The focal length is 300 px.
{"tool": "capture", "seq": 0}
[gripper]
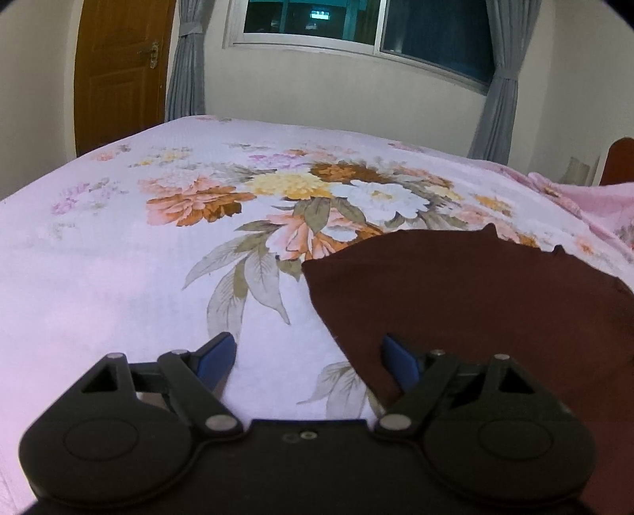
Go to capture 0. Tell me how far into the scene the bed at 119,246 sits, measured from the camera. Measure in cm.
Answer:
20.2
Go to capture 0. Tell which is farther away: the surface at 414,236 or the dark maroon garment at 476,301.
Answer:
surface at 414,236
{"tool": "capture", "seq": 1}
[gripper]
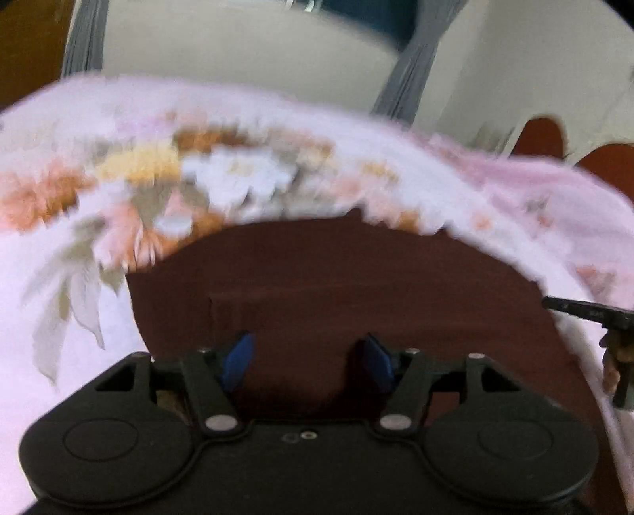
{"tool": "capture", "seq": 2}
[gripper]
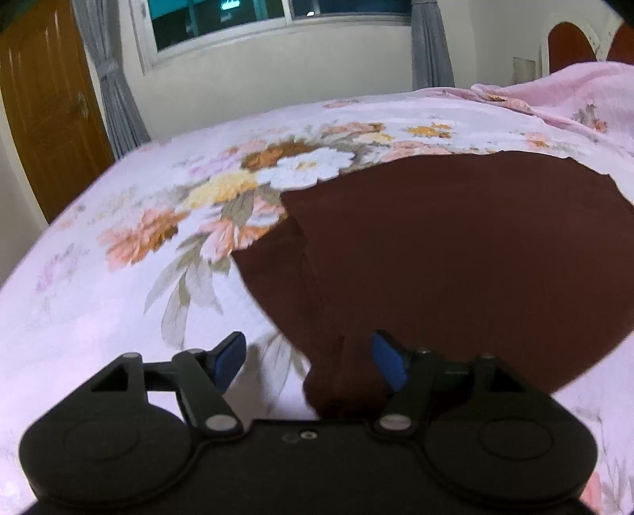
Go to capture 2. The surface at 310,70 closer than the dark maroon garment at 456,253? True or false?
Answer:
False
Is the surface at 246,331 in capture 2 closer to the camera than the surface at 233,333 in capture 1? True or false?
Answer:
False
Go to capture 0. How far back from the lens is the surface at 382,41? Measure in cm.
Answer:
131.5
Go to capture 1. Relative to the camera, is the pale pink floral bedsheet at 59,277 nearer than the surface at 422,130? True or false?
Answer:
True
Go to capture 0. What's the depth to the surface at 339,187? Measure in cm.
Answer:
35.9
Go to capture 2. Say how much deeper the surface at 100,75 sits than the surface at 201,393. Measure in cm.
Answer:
96.9
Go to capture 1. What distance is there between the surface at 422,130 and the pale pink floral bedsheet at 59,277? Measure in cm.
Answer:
211.7
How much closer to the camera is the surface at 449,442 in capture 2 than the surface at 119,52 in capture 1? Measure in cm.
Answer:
93.9
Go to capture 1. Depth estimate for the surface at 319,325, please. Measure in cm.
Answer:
17.6
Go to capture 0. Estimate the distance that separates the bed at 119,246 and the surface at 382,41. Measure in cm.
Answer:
182.2
